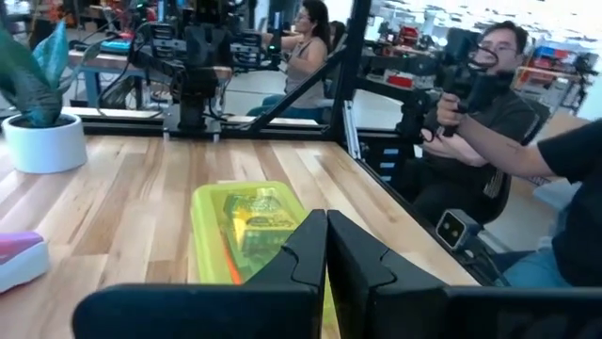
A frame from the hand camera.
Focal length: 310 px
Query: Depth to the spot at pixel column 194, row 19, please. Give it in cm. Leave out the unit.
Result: 51.2
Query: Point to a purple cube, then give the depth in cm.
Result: No purple cube visible.
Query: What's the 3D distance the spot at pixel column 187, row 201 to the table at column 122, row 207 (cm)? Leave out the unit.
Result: 9.1
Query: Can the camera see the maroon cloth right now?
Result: No.
